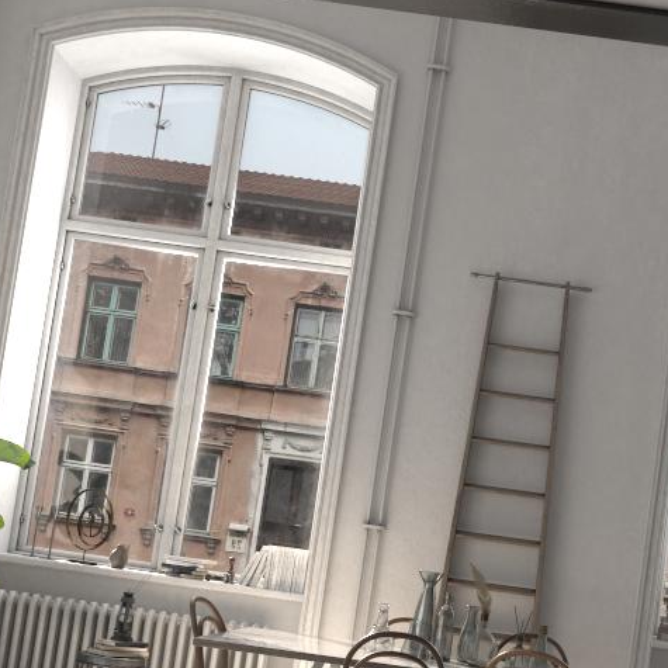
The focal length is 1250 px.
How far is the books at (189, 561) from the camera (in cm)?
699.5
